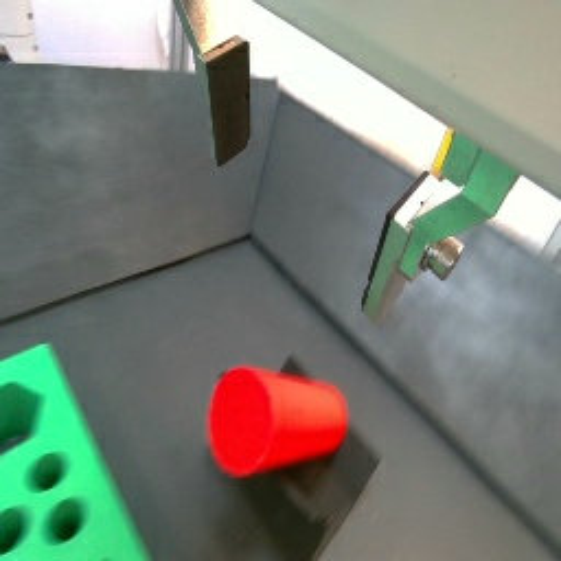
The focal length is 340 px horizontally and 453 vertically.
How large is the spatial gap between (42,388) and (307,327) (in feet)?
1.00

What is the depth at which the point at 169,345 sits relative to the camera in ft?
1.29

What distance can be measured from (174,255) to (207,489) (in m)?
0.26

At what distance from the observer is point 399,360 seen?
43.6cm

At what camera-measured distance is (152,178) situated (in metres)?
0.47

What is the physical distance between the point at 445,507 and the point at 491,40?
0.38 metres

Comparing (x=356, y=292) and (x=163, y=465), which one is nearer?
(x=163, y=465)

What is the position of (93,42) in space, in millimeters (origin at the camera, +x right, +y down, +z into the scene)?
(-451, -450, 848)

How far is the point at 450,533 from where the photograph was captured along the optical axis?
1.069 feet

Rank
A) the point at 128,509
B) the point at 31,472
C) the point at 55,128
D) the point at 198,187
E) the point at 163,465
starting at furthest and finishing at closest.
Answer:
the point at 198,187, the point at 55,128, the point at 163,465, the point at 128,509, the point at 31,472

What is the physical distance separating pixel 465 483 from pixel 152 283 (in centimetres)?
41.1

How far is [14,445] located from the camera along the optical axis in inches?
11.12

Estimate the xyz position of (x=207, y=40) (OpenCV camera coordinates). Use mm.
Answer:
(-24, -66, 123)

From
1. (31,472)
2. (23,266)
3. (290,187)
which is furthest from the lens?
(290,187)

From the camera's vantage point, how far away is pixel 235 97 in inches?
5.45

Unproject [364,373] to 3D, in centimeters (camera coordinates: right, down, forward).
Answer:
(11.6, 8.7, 43.8)

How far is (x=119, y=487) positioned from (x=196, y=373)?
0.379ft

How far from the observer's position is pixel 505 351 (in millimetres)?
399

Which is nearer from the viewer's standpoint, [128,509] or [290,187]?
[128,509]

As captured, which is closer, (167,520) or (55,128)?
(167,520)

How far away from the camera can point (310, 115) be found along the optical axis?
59.9 cm

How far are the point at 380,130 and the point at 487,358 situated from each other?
35.1cm

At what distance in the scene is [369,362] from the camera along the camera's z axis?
0.45 m
